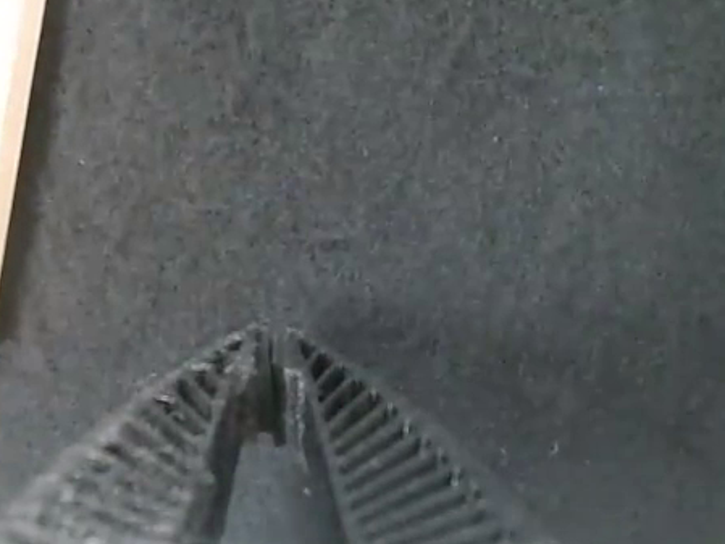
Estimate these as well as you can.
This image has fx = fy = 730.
From the camera's point of view, which is nearer: the spot at pixel [88, 496] or the spot at pixel [582, 499]? -> The spot at pixel [88, 496].
how far is the spot at pixel [55, 170] from the spot at pixel [7, 322] in real life
No need to be exact. -> 3 centimetres.
camera to the spot at pixel [509, 25] distance pls
No need to be exact. -> 15 centimetres.
Report the depth value at the spot at pixel [55, 170]. No need to be exact. -> 15 centimetres.
Please report the distance between the lens and the spot at pixel [657, 352]. No need to be exact. -> 15 centimetres.
